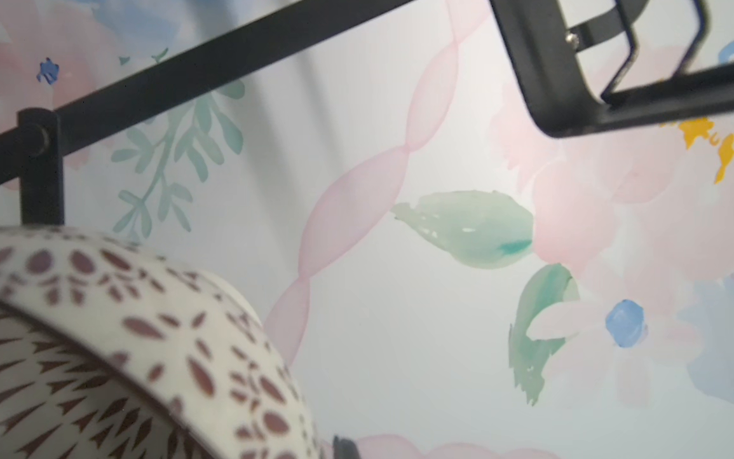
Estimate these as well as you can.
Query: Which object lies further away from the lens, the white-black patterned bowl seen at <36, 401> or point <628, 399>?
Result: Point <628, 399>
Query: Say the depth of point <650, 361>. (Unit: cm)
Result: Around 31.3cm
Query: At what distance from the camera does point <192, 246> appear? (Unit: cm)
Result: Around 24.1cm
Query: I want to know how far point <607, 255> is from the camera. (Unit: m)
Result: Around 0.296m
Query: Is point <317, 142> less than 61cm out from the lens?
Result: Yes
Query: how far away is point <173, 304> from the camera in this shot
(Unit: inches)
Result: Around 2.5in
